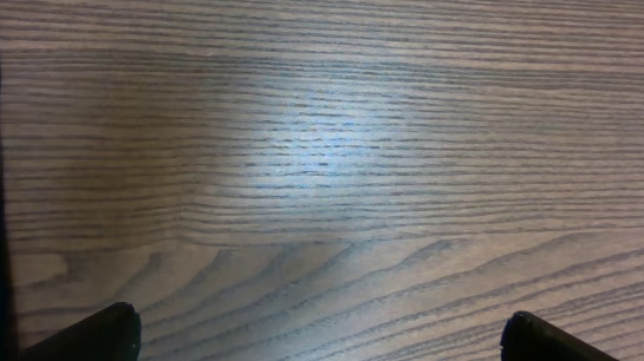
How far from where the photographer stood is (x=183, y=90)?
17.5 centimetres

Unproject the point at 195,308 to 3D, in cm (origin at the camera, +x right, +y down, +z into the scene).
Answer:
(-6.0, 6.1, 18.1)

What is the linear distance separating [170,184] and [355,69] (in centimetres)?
10.3

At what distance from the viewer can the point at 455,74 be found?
0.654 ft

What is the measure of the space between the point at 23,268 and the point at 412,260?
182 mm

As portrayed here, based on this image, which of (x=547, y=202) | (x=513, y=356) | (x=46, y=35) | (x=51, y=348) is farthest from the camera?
(x=547, y=202)

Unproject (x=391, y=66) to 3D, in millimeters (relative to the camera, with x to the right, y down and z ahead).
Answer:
(35, -57, 192)

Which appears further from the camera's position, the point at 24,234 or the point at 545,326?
the point at 24,234

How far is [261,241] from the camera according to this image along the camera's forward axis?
0.608 ft

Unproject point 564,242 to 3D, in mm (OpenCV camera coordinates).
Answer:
(140, 36, 218)

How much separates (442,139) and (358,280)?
0.278 feet

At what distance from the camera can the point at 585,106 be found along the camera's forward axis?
21.5cm

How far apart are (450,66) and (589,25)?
0.289 ft

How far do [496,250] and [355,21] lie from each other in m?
0.143

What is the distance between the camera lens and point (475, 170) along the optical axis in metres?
0.205

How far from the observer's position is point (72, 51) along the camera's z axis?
0.165 meters

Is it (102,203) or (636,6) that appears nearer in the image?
(102,203)

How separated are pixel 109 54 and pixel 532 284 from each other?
0.247 meters

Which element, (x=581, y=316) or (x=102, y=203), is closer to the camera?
(x=102, y=203)

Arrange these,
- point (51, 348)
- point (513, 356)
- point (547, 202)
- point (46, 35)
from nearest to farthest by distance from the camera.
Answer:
point (51, 348) < point (513, 356) < point (46, 35) < point (547, 202)

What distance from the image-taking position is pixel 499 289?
21.2 cm

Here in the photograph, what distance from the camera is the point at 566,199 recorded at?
217 millimetres

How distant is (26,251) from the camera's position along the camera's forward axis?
16.6 centimetres
